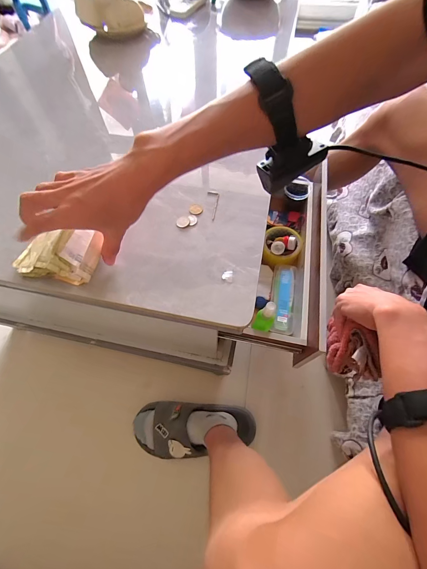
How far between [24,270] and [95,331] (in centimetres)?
37.1

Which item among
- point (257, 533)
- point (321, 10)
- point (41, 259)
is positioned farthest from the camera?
point (321, 10)

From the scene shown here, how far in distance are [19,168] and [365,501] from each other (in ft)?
7.15

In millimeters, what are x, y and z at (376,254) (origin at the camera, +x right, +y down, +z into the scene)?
(420, -78, 678)

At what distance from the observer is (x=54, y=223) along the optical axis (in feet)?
0.89

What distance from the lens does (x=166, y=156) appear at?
0.810ft

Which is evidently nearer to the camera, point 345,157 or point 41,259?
point 41,259

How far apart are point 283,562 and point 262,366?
56.6 centimetres

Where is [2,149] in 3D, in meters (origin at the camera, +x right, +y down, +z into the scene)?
(-1.411, -0.910, 1.728)

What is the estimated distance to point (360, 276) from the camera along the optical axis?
26.85 inches

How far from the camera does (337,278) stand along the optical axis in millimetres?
839

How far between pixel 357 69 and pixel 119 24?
0.72m

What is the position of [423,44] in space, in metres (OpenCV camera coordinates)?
(0.158, -0.181, 0.194)

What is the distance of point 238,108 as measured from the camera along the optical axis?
0.743ft

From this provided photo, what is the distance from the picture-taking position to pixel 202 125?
0.23 metres

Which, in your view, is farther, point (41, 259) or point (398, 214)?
point (398, 214)

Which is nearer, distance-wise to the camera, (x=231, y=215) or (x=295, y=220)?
(x=231, y=215)

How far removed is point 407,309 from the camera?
28.8cm

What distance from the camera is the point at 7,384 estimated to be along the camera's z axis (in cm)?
108.2

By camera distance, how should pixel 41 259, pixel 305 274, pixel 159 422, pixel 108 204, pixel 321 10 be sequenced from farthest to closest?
pixel 321 10
pixel 159 422
pixel 305 274
pixel 41 259
pixel 108 204

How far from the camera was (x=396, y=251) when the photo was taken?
573mm

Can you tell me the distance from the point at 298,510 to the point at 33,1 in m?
2.52

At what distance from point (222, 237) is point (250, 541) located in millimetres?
308
